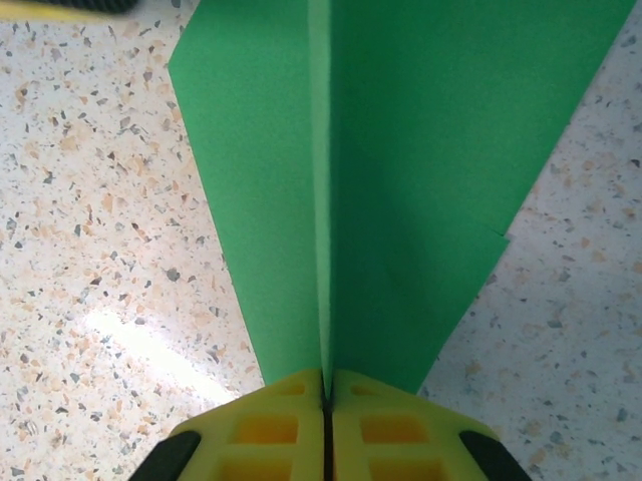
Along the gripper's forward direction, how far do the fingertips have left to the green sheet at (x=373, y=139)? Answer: 3.1cm
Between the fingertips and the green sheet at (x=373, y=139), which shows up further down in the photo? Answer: The fingertips
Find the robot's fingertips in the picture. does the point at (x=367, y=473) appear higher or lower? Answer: Lower
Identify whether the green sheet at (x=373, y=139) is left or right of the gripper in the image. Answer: Right
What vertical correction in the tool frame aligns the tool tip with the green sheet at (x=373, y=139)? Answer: 5.2cm up
